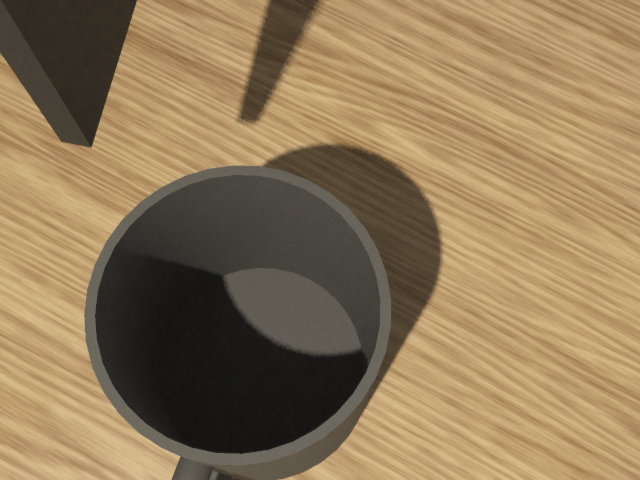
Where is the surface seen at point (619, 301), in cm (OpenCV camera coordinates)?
(11.9, 2.4, 35.3)

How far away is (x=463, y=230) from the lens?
36.2 cm

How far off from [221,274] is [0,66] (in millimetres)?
138

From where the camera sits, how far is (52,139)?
1.226 feet

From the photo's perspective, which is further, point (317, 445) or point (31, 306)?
point (31, 306)

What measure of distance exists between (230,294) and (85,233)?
0.216ft

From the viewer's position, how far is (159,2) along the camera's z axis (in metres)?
0.393

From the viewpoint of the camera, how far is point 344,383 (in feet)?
1.112

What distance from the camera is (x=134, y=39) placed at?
1.273 ft

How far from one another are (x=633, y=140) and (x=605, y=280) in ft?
0.208

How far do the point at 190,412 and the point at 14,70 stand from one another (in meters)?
0.178

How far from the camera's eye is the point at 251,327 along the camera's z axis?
0.345 metres

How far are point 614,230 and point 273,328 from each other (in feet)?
0.474

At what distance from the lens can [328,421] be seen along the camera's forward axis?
236 mm

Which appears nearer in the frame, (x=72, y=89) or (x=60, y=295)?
(x=72, y=89)

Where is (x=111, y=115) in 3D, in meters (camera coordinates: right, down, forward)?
(-0.089, -0.053, 0.377)

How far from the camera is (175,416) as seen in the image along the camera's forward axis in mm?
335

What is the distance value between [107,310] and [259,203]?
5.8cm

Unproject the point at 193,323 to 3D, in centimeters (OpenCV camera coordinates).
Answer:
(-4.9, 3.3, 34.6)

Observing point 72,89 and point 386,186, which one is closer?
point 72,89

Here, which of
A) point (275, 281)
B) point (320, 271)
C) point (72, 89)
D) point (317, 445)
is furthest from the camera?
point (275, 281)

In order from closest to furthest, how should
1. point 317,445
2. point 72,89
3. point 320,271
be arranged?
point 72,89 < point 317,445 < point 320,271

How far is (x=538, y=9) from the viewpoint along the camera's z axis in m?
0.393
